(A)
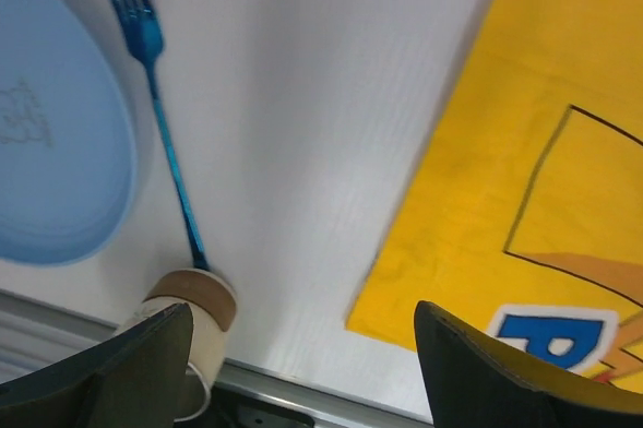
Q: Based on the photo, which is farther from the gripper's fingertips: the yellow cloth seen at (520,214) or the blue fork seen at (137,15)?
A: blue fork
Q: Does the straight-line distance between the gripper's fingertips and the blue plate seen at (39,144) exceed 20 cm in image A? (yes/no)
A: yes
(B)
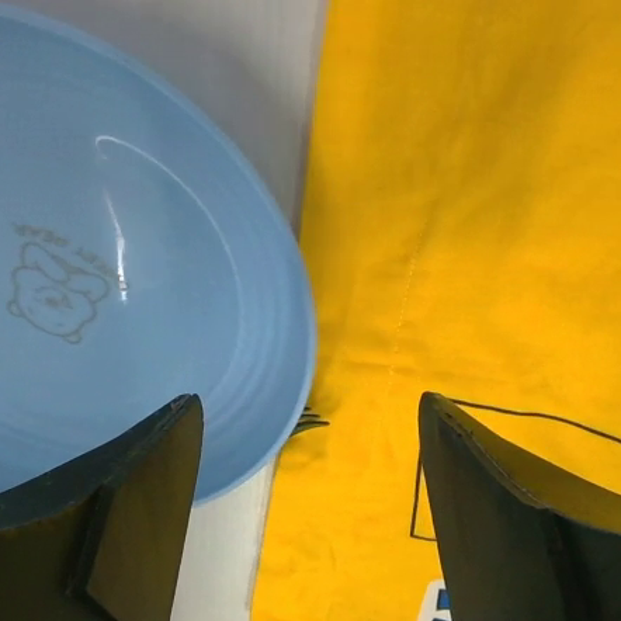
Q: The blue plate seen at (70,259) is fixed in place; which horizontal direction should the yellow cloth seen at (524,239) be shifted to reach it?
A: left
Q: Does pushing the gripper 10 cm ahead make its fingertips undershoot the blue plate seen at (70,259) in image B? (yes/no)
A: no
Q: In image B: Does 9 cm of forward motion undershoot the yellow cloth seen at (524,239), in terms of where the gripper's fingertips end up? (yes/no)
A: no
